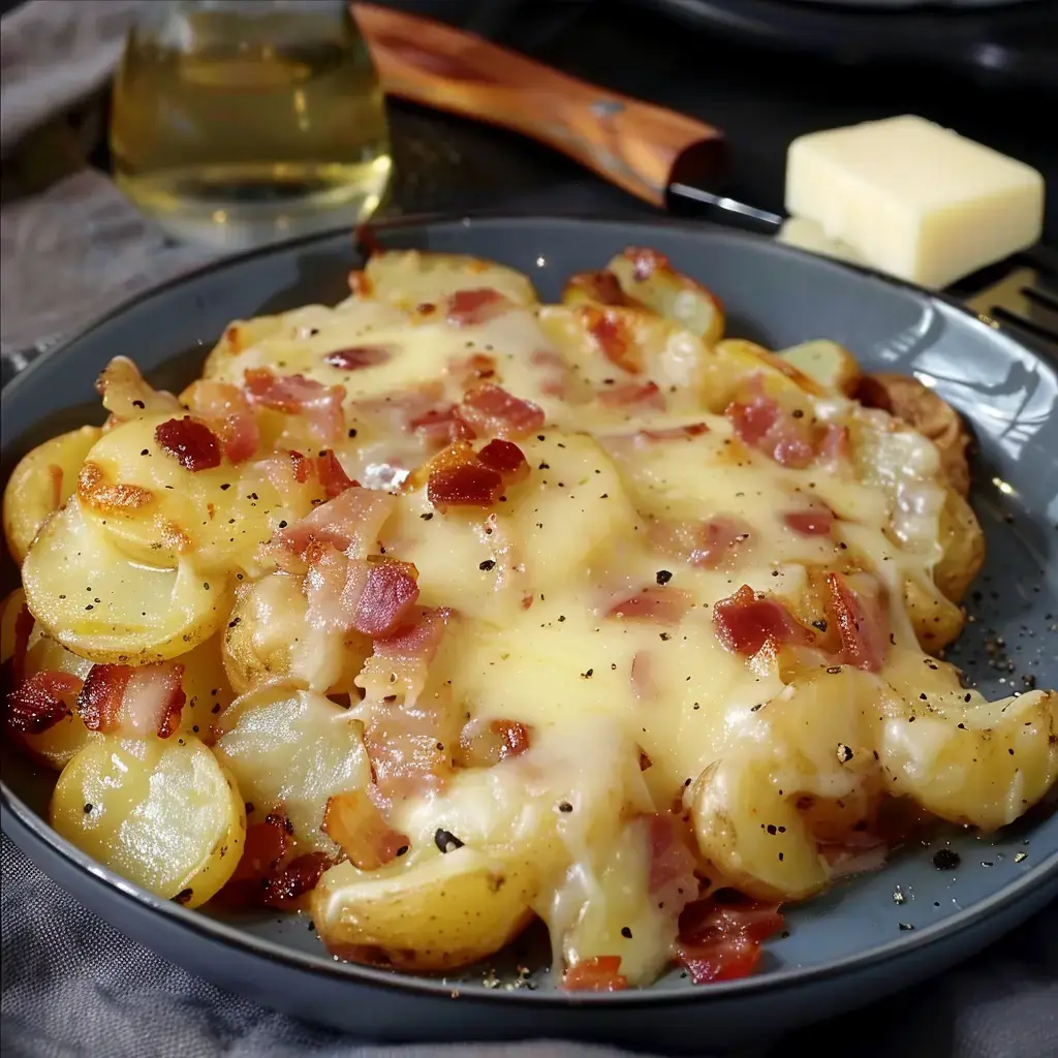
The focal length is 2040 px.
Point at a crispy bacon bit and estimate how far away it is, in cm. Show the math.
Location: (342, 523)
Edges: (278, 541), (396, 504)
Span in the image = sqrt((396 - 278)^2 + (541 - 504)^2) = 124 px
Actual span ≈ 2.3 cm
Depth = focal length * actual span / span in the image = 2040 * 2.3 / 124 = 37.8 cm
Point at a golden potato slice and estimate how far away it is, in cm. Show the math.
Location: (424, 911)
Edges: (313, 920), (531, 898)
Span in the image = sqrt((531 - 313)^2 + (920 - 898)^2) = 219 px
Actual span ≈ 3.7 cm
Depth = focal length * actual span / span in the image = 2040 * 3.7 / 219 = 34.5 cm
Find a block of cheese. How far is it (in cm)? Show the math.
Location: (913, 198)
Edges: (786, 170), (1043, 223)
Span in the image = sqrt((1043 - 786)^2 + (223 - 170)^2) = 262 px
Actual span ≈ 7.1 cm
Depth = focal length * actual span / span in the image = 2040 * 7.1 / 262 = 55.3 cm
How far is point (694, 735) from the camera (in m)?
0.36
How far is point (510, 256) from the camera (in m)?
0.52
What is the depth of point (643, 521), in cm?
40.1
